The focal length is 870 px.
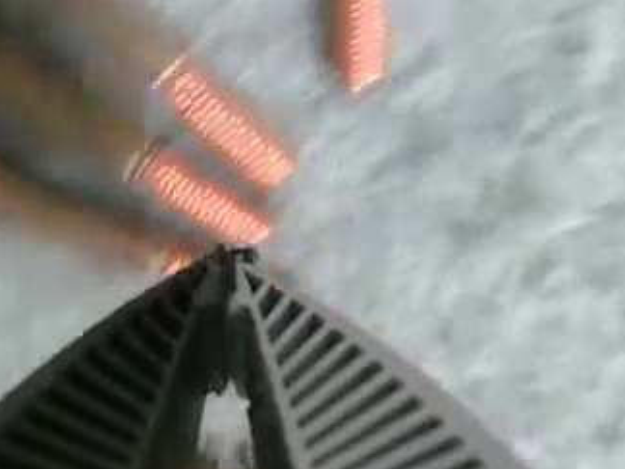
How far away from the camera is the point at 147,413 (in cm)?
9.9

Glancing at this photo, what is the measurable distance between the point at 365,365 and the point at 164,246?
6.7cm

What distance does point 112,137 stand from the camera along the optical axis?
15.2 cm

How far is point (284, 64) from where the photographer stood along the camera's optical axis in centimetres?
15.8

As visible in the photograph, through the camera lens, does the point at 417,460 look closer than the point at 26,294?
Yes

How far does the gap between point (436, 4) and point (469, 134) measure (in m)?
0.025

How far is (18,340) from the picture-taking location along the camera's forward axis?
17.0 cm

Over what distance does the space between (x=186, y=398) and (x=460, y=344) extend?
74mm

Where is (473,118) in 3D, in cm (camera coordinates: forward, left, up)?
(16.1, -3.0, 2.1)

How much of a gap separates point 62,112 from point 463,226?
0.077 metres

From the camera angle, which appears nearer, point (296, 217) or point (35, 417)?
point (35, 417)

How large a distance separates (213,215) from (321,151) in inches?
0.92

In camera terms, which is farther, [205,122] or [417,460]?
[205,122]

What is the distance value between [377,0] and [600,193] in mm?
55

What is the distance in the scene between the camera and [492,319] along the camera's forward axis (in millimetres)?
170

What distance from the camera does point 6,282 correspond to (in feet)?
0.548

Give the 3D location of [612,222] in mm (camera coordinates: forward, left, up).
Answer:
(166, -56, 2)

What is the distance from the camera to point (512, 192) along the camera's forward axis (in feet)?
0.538

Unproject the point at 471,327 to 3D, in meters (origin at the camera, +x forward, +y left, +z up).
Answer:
(0.171, -0.030, -0.017)

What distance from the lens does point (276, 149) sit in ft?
0.529

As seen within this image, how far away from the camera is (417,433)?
9.4 cm
